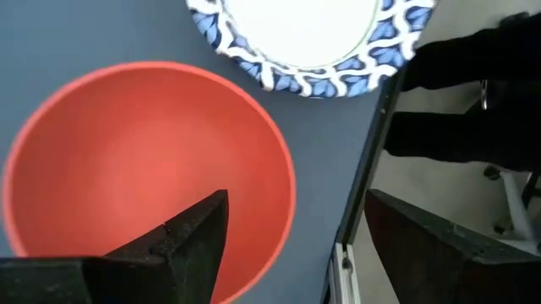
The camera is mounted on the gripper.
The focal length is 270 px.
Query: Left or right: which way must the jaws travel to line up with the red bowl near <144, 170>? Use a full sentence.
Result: In the photo, the red bowl near <144, 170> is found to the left of the gripper.
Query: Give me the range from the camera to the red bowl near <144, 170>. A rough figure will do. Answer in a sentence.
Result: The distance from the camera to the red bowl near <144, 170> comes out to 9 inches.
